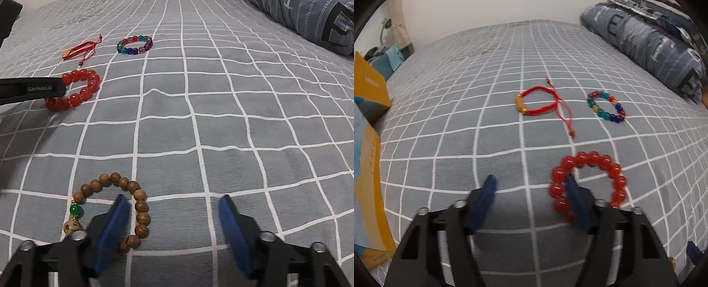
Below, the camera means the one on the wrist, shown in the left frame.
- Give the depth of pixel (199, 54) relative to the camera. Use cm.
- 24.0cm
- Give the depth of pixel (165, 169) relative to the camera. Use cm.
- 13.1cm
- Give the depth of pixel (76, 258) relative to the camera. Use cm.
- 5.5cm
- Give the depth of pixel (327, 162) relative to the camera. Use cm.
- 13.0cm
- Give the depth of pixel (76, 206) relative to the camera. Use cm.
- 10.9cm
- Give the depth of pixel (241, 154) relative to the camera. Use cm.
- 14.0cm
